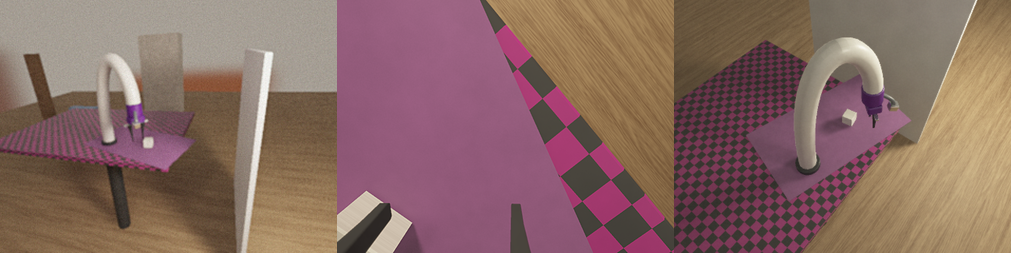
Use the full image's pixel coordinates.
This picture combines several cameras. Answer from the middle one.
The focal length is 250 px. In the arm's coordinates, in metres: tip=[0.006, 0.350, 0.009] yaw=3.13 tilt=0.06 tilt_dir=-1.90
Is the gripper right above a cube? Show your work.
Cube: pixel (361, 211)
Where the gripper would land: (477, 148)
Gap right in the image ≈ -0.081 m
Gap up in the image ≈ -0.039 m
Image right, in the arm's axes = (cos(yaw), sin(yaw)) = (cos(3.13), sin(3.13)) = (-1.000, 0.012)
Image up, in the arm's axes = (-sin(yaw), cos(yaw)) = (-0.012, -1.000)
Move = gap right * image right + gap up * image up = -0.081 * (-1.000, 0.012) + (-0.039) * (-0.012, -1.000) = (0.081, 0.038) m
Target = tip + move = (0.006, 0.350) + (0.081, 0.038) = (0.087, 0.388) m
Length of the move = sqrt(0.081^2 + 0.038^2) = 0.089 m
Lined up (within 0.02 m)? 0.089 >= 0.02, so no
